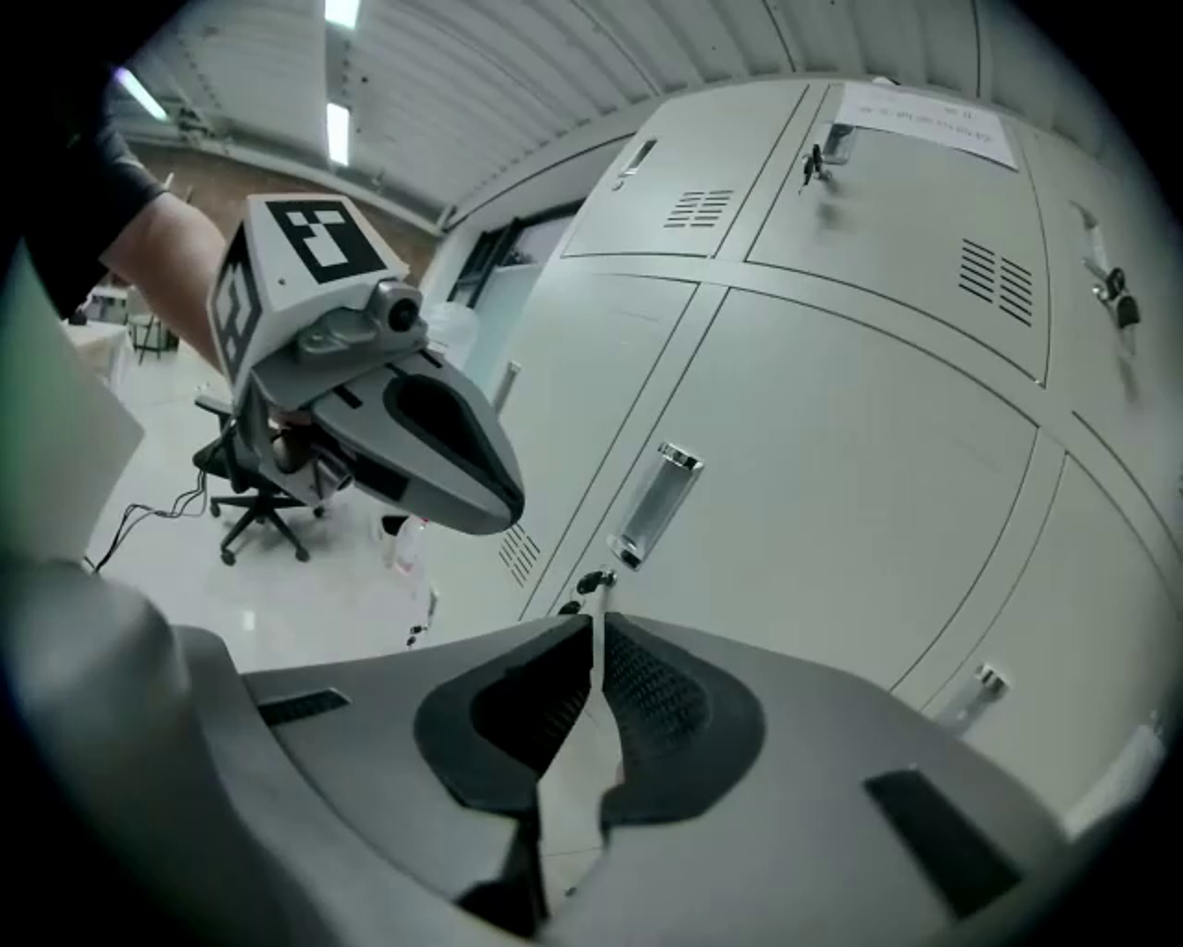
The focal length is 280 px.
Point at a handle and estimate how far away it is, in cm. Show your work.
Position in the image: (651, 504)
Opposite edges: (625, 562), (685, 450)
Size in pixels = √((685 − 625)² + (562 − 450)²) = 127 px
Real size ≈ 11.2 cm
Distance from the camera = focal length × real size ÷ size in pixels = 280 × 11.2 ÷ 127 = 24.7 cm
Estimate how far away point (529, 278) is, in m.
2.024
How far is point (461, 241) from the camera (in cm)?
293.2
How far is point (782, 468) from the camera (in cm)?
17.7
